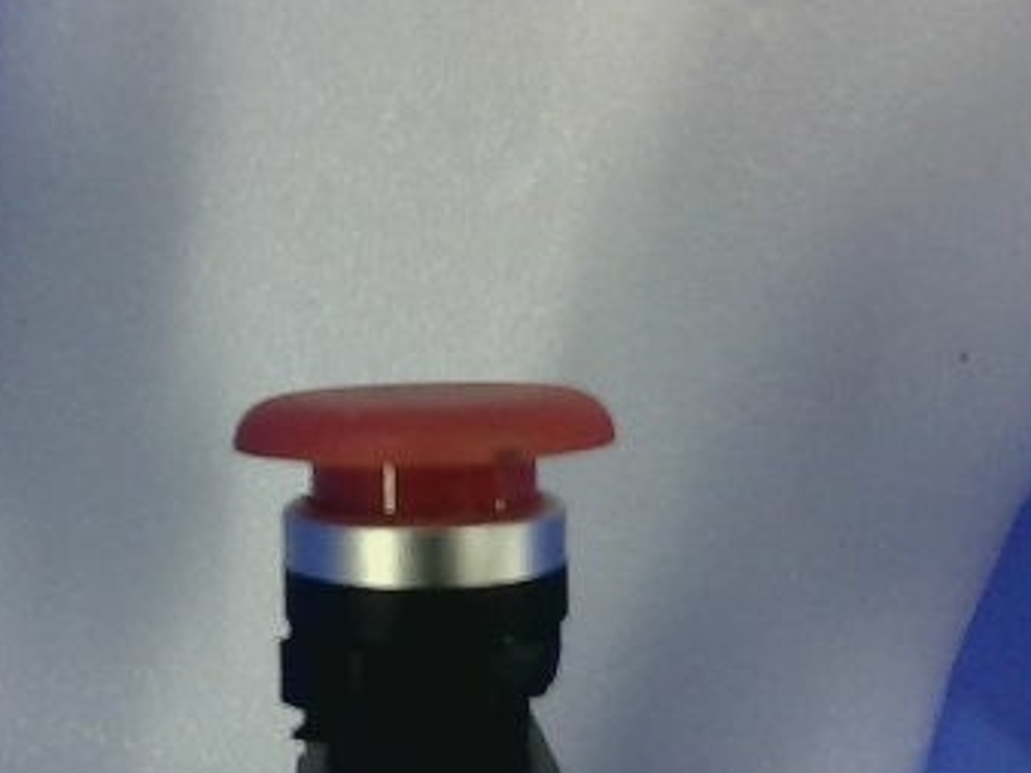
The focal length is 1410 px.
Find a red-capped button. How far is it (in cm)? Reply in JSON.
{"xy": [396, 451], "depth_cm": 14.1}
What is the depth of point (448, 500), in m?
0.143
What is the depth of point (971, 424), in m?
0.228
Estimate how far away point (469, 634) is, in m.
0.139
